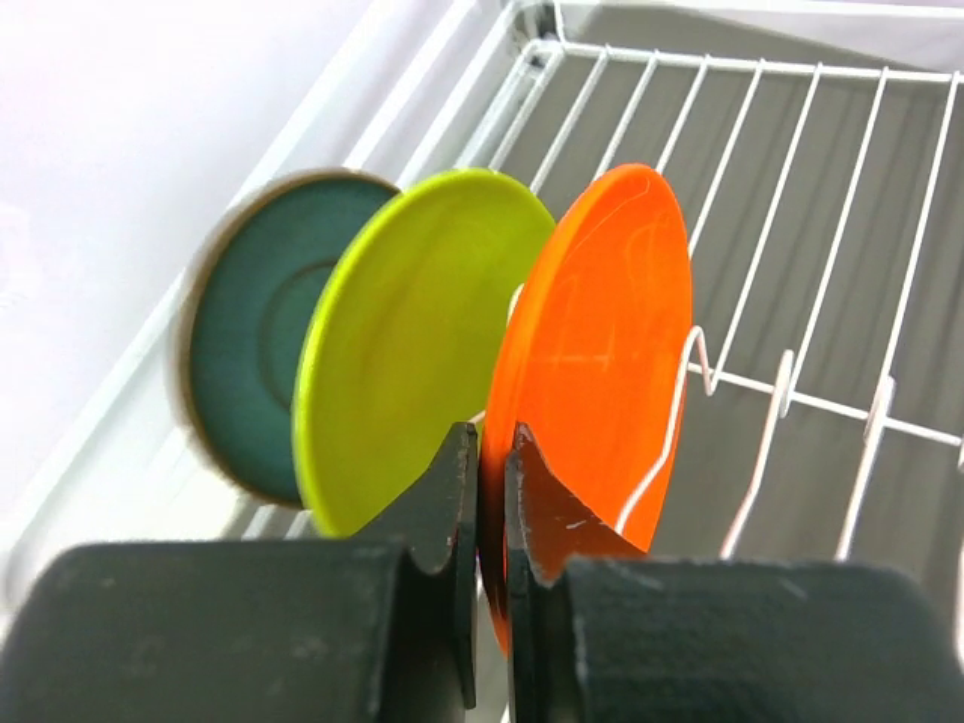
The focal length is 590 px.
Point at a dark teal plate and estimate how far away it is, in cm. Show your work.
Location: (268, 259)
Endpoints: (223, 469), (314, 172)
Size in pixels = √((314 - 223)² + (469 - 172)²) = 311 px
Real size ≈ 11.6 cm
Depth = focal length · real size / size in pixels = 590 · 11.6 / 311 = 22.0 cm
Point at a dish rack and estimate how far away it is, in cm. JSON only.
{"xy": [808, 157], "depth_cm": 30.4}
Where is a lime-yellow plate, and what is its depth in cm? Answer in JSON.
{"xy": [407, 330], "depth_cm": 20.6}
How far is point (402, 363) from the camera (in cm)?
20.7
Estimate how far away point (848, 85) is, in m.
0.315
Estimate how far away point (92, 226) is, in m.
0.242
